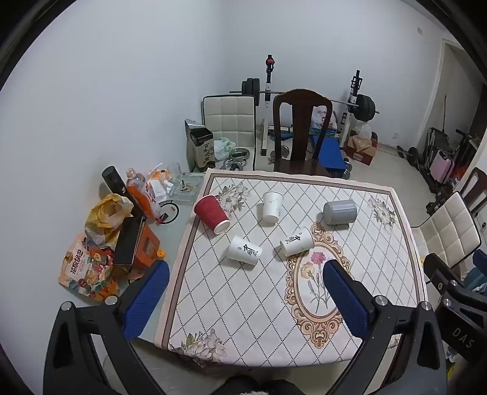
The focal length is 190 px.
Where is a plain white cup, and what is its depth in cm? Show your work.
Position in the image: (242, 250)
Endpoints: (229, 245), (258, 258)
Apparent size = √((258 − 229)² + (258 − 245)²) = 32 px
True size ≈ 8.6 cm
Depth = focal length × true size ÷ apparent size = 190 × 8.6 ÷ 32 = 51.1 cm
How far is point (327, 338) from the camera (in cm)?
37.0
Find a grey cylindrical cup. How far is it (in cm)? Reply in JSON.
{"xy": [338, 211], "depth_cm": 54.4}
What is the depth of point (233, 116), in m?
1.274
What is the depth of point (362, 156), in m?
1.883
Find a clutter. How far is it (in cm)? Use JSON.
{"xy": [103, 221], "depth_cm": 43.2}
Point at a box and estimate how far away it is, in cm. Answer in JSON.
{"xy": [362, 155], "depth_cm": 188.0}
